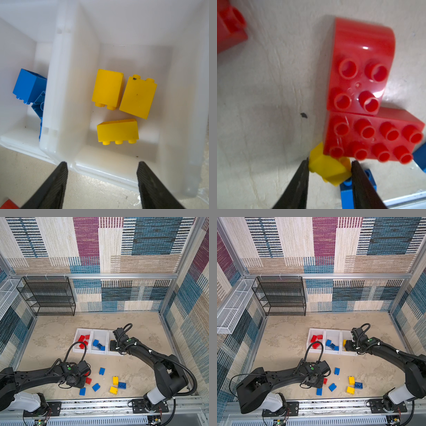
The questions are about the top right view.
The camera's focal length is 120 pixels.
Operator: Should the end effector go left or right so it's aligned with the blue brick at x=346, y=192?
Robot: right
